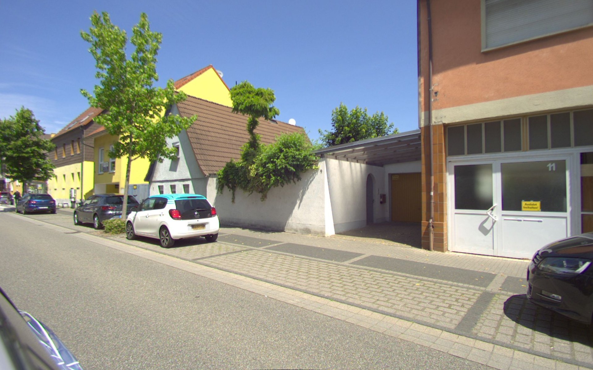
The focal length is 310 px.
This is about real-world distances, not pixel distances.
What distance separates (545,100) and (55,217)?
2442cm

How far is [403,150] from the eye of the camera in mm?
10979

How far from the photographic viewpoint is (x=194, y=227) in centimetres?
859

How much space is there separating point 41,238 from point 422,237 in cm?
1228

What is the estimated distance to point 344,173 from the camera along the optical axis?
438 inches

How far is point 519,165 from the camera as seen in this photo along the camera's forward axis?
7081 mm

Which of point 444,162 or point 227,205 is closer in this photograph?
point 444,162

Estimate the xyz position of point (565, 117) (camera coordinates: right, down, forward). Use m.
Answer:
(5.89, -1.39, 6.63)

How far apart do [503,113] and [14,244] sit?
13337 millimetres

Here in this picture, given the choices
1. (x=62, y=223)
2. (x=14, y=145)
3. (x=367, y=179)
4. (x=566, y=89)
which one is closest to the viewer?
(x=566, y=89)

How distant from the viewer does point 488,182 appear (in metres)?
7.55

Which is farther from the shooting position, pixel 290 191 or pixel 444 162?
pixel 290 191

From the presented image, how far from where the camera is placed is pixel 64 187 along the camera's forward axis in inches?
1195

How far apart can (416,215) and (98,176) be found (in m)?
23.0

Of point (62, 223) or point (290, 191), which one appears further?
point (62, 223)

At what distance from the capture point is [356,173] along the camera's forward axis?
38.6 feet

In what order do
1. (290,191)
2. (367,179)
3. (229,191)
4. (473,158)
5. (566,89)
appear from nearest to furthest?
(566,89)
(473,158)
(290,191)
(367,179)
(229,191)

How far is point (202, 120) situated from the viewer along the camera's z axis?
55.9 ft

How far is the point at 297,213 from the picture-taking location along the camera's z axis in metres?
11.0

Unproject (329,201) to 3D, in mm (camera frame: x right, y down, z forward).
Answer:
(1246, 557, 10304)

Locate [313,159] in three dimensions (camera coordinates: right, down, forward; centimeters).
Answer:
(73, -82, 1064)

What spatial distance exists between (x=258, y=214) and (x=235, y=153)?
6.02 metres

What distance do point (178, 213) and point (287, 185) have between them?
4.14 meters
